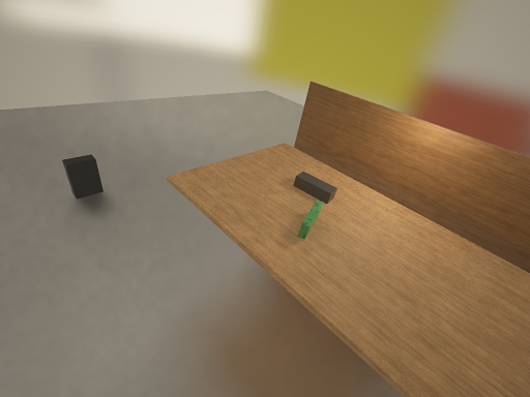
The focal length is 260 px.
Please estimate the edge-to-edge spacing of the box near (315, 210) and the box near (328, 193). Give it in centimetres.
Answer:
about 12 centimetres
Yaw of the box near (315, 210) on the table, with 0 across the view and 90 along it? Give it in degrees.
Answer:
about 63°
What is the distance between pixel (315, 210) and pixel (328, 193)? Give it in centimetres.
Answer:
about 21 centimetres
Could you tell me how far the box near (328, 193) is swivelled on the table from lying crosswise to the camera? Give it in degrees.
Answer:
about 38°
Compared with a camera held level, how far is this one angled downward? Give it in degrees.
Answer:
about 35°
